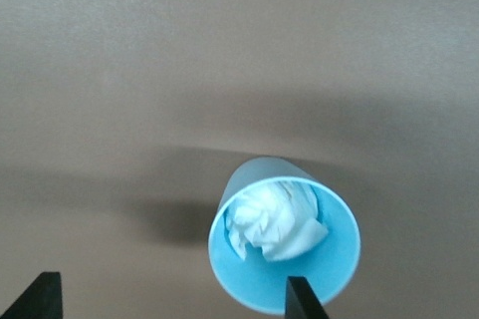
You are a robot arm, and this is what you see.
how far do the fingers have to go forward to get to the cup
about 2.3 inches

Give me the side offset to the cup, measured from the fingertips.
right by 1.7 inches

